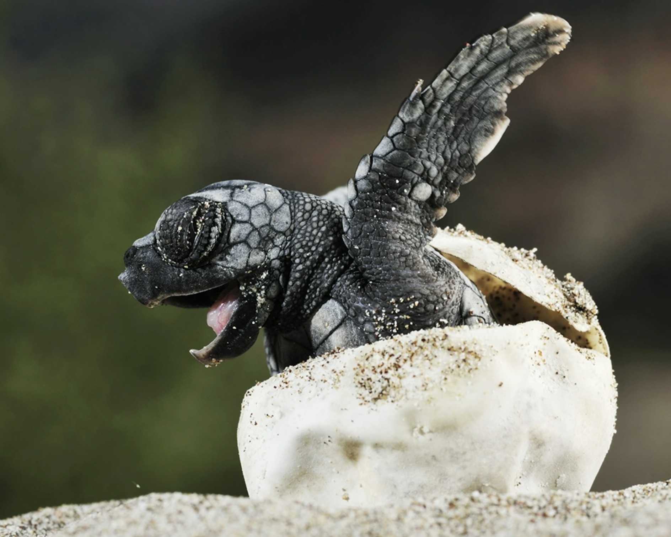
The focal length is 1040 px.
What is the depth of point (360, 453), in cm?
10.3
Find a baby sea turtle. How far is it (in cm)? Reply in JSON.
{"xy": [347, 232], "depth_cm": 11.3}
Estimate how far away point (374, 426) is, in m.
0.10
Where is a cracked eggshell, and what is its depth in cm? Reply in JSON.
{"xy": [445, 400], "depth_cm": 10.2}
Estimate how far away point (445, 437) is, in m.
0.10
